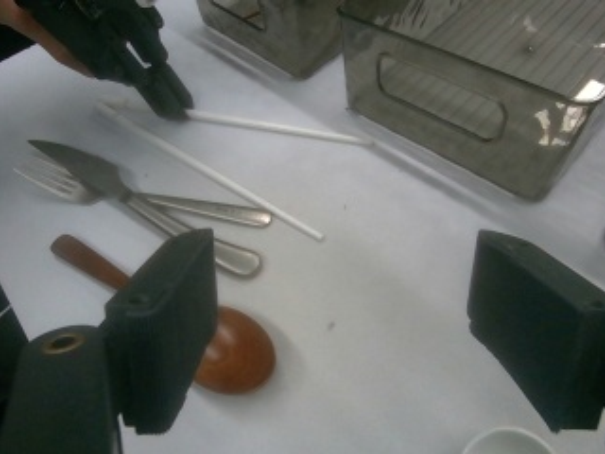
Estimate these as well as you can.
The camera's distance to the spot at (258, 301) comes out to 24 cm.
From the viewpoint of this photo, the spot at (392, 375) is 20 cm away.
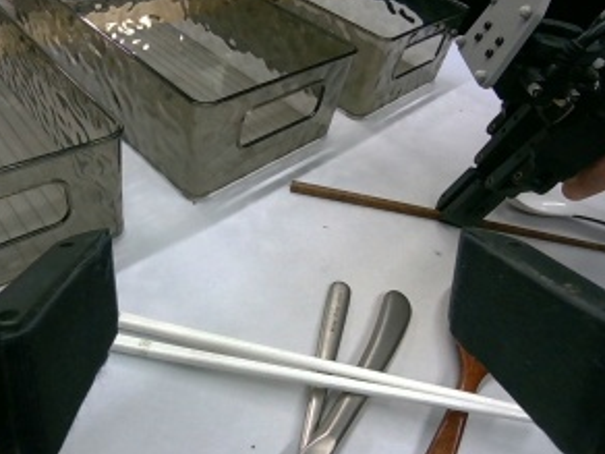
The camera's distance to the spot at (177, 423) comes out to 20 cm.
From the viewpoint of this photo, the spot at (257, 44) is 40 cm away.
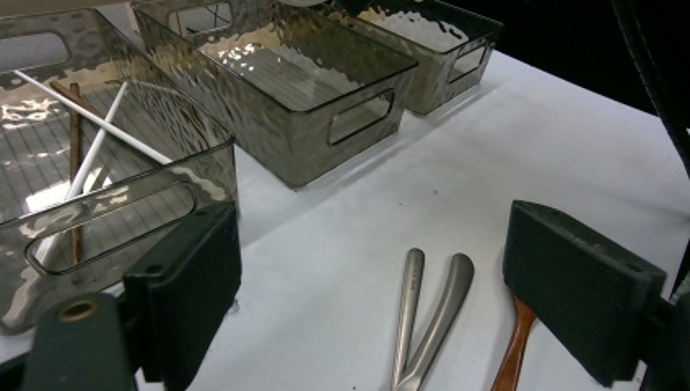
The camera's distance to the spot at (88, 209) comes out to 18 cm.
From the viewpoint of this photo, the spot at (446, 77) is 39 cm away.
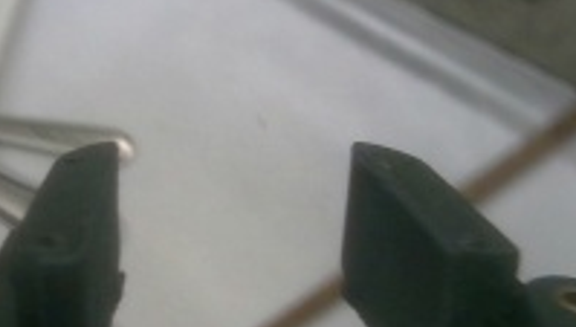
The camera's distance to the spot at (560, 201) comes out to 21 cm.
From the viewpoint of this photo, the spot at (131, 279) is 20 cm away.
